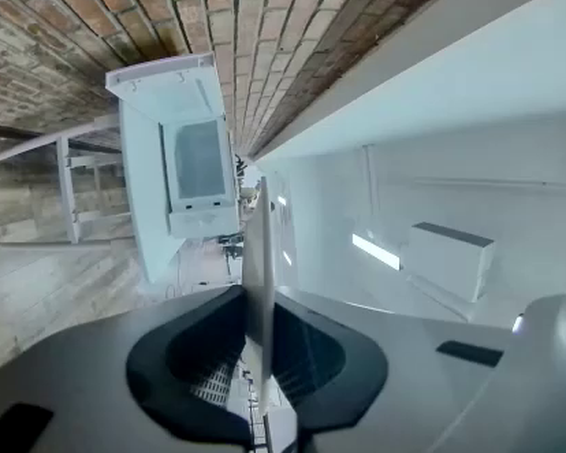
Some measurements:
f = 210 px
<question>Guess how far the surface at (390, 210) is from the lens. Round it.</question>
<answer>264 centimetres</answer>
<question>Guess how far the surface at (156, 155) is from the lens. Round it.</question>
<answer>59 centimetres</answer>
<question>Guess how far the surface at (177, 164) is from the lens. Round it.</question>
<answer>66 centimetres</answer>
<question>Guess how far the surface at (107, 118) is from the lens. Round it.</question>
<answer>39 centimetres</answer>
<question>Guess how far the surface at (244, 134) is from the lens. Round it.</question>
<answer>166 centimetres</answer>
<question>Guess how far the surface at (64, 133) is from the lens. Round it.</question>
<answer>37 centimetres</answer>
